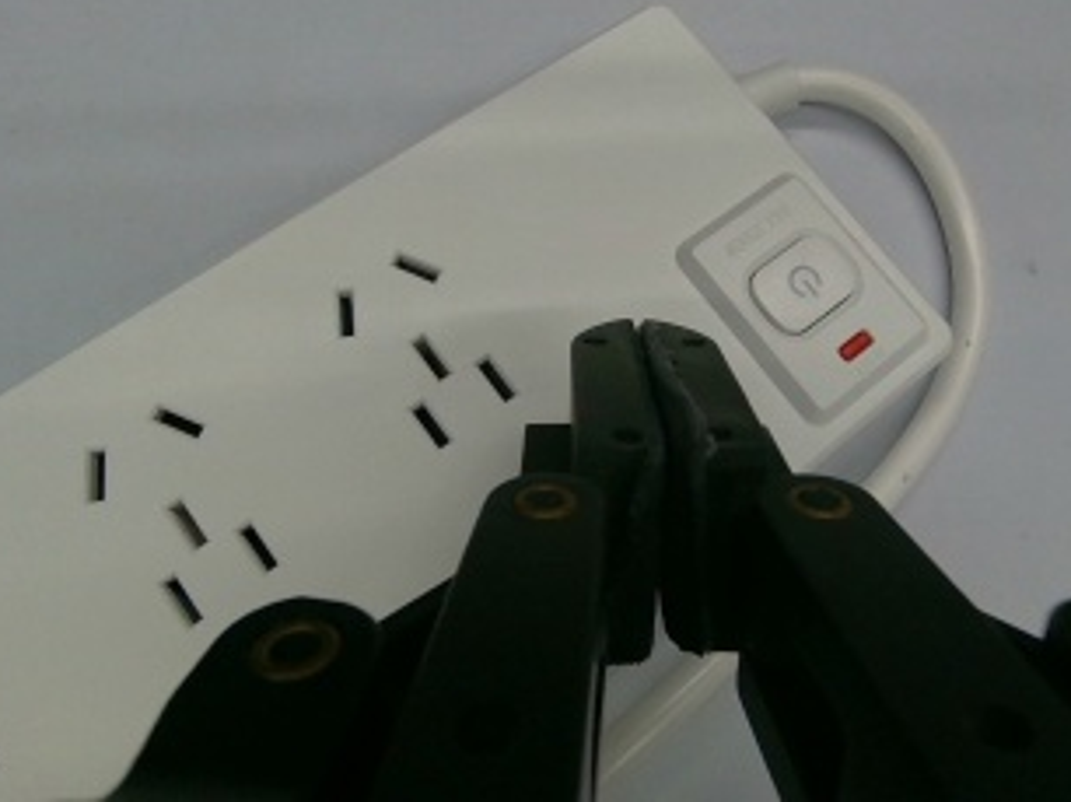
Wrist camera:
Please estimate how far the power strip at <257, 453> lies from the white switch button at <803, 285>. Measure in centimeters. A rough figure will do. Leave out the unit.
9
